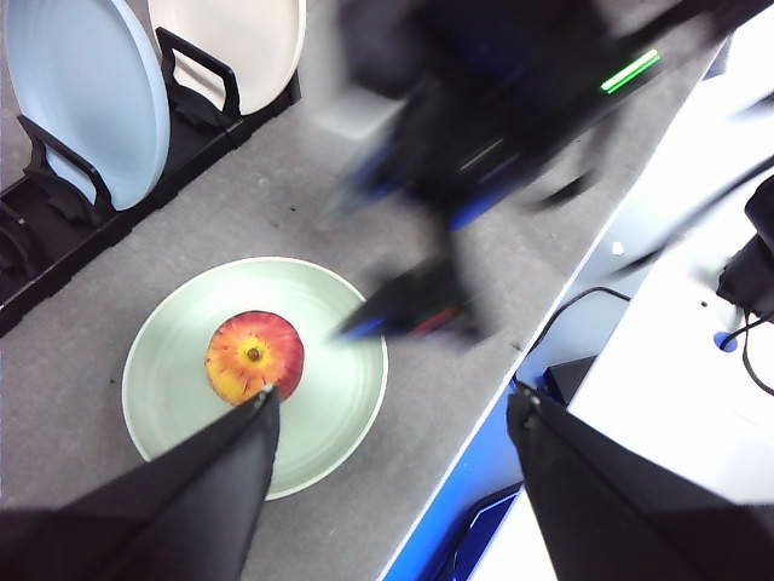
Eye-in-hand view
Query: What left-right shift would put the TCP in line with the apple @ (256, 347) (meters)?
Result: Left: 0.10 meters.
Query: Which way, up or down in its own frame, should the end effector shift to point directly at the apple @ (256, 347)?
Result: Down.
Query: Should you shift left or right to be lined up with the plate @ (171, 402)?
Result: Left.
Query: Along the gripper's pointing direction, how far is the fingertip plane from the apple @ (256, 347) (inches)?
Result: 10 inches.
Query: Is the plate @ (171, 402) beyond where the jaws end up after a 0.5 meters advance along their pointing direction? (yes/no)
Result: No.
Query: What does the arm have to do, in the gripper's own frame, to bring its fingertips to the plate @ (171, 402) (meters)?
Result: Left: 0.17 meters, then down: 0.16 meters, then forward: 0.26 meters.
